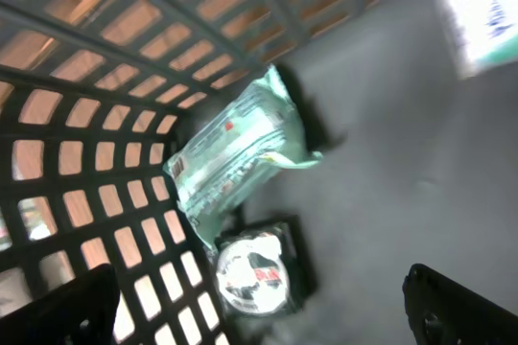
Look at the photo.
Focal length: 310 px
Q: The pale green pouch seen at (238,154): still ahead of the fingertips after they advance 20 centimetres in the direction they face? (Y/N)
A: N
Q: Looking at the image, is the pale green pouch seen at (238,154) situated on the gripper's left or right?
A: left
